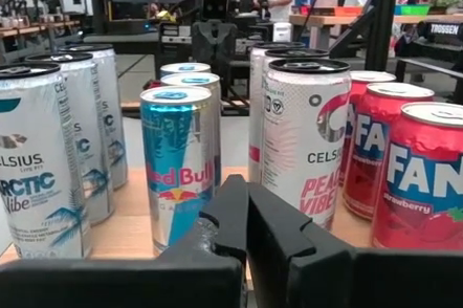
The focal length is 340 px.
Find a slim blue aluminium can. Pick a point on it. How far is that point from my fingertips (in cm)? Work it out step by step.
Where the fingertips would meet: at (243, 196), depth ≈ 11.0 cm
Slim blue aluminium can: at (175, 107), depth ≈ 23.4 cm
Ahead = object depth - fingertip depth = 23.4 - 11.0 = 12.4 cm
Right of the fingertips ≈ -3.5 cm
Down from the fingertips ≈ -4.0 cm
Total distance = √(ahead² + right² + down²) = √(12.4² + (-3.5)² + (-4.0)²) = 13.5 cm
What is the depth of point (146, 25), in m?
1.487
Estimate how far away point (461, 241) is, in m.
0.247
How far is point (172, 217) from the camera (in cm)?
26.4
